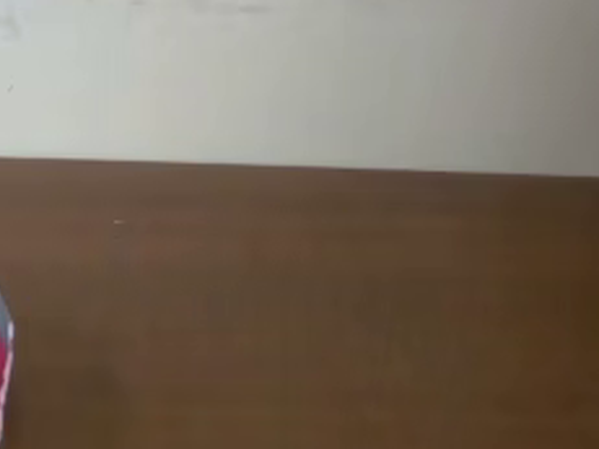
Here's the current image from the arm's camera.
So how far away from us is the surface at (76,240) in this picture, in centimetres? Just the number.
50.5
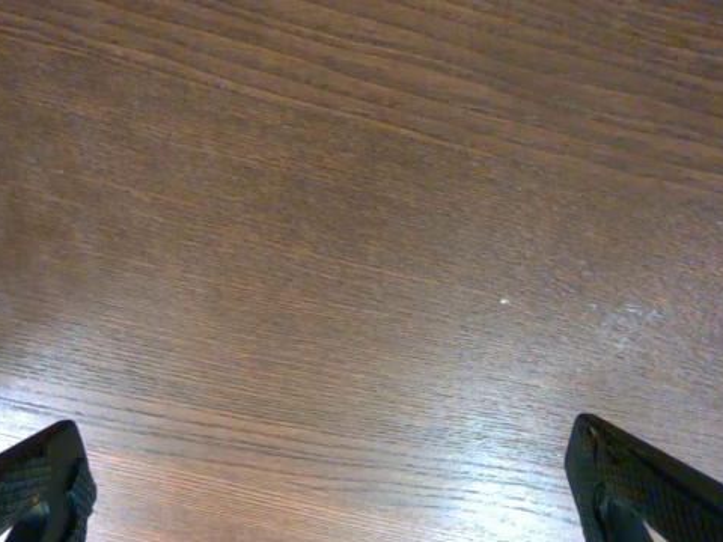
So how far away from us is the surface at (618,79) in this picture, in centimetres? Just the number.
17.5
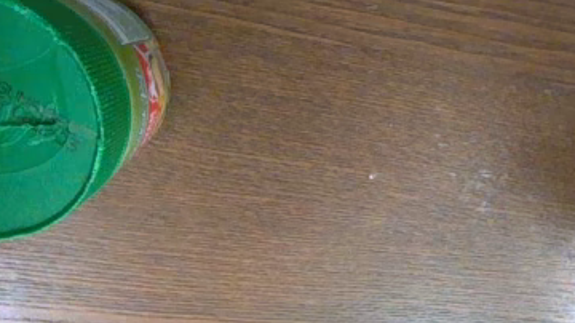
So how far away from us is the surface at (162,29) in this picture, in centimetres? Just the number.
21.2
